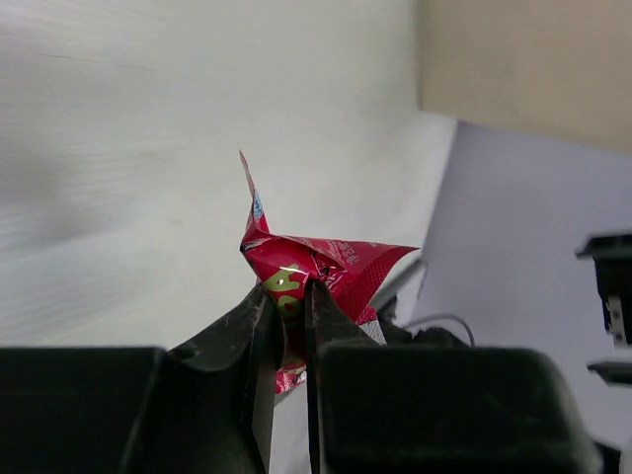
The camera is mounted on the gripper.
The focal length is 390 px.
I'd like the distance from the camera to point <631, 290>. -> Around 14.0 in.
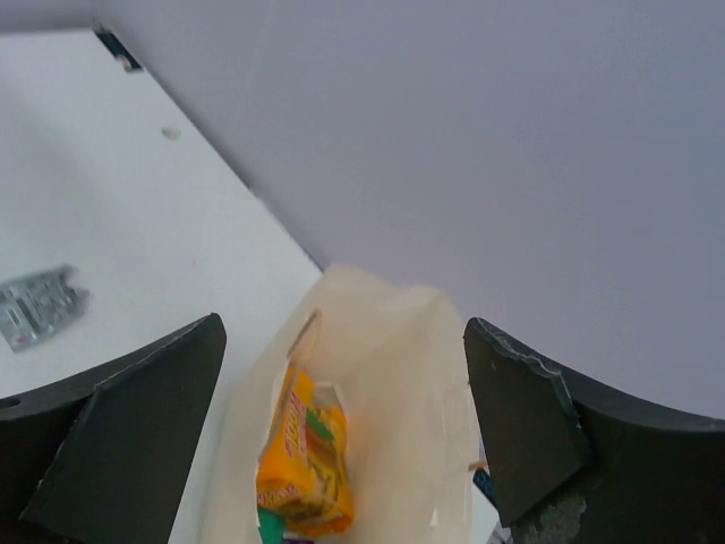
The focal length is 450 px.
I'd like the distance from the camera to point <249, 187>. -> Around 31.3 in.
